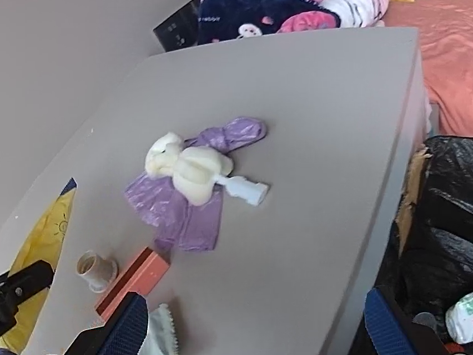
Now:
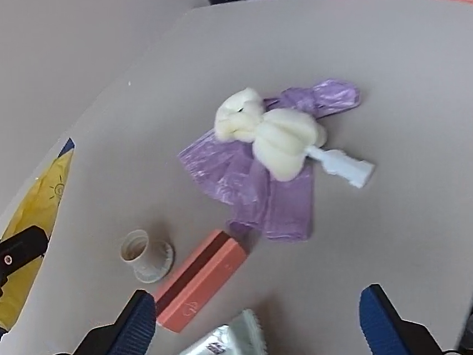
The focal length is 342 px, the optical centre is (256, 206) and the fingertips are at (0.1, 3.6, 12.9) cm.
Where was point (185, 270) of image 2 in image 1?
[120, 279]
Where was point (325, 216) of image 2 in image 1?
[228, 230]
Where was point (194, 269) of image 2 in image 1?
[126, 277]
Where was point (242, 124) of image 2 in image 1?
[163, 162]
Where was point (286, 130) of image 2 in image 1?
[194, 165]
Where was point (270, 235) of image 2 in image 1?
[183, 247]
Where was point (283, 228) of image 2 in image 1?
[193, 242]
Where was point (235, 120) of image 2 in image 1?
[158, 160]
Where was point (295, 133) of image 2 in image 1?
[201, 166]
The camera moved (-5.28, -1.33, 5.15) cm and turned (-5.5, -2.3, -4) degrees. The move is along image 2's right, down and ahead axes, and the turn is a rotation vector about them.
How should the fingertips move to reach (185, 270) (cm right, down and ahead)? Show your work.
In image 1: (120, 279)
Lens distortion: too large to triangulate
Depth by eye ≈ 19.3 cm
Right of the camera = (x - centre x) × depth / focal length = (185 - 256) × 19.3 / 342 = -4.0 cm
Down from the camera = (y - centre y) × depth / focal length = (270 - 206) × 19.3 / 342 = 3.6 cm
From the fingertips = (right, down, depth) - fingertips = (-4.0, 3.6, 19.3) - (0.1, 3.6, 12.9) = (-4.1, 0.0, 6.4) cm
Would the fingertips close on that exact spot? no
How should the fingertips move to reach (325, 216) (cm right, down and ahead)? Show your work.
In image 1: (228, 230)
Lens distortion: small
Corrected for the turn = (228, 230) rotated by (5.5, 2.3, 4) degrees = (241, 196)
Parallax in x = 241 - 325 = -84 px
Pixels from centre = 241 - 256 = -15 px
Depth = (focal length × move right - pixels from centre × move ahead) / parallax = (342 × (-5.28) - (-15) × 5.15) / (-84) = (-1805.76 - (-77.25)) / (-84) = -1728.51 / (-84) = 20.6 cm
Right of the camera = (x - centre x) × depth / focal length = (325 - 256) × 20.6 / 342 = 4.2 cm
Down from the camera = (y - centre y) × depth / focal length = (216 - 206) × 20.6 / 342 = 0.6 cm
From the fingertips = (right, down, depth) - fingertips = (4.2, 0.6, 20.6) - (0.1, 3.6, 12.9) = (4.1, -3.0, 7.7) cm
Would the fingertips close on that exact spot? no
